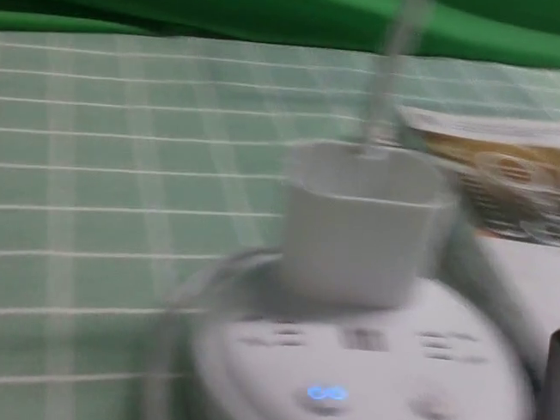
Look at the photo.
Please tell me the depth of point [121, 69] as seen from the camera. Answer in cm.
57.0
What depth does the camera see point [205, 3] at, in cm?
61.2
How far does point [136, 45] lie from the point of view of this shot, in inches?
23.9
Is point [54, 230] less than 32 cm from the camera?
No
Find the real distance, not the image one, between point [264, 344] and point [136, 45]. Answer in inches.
14.3
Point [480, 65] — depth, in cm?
68.2
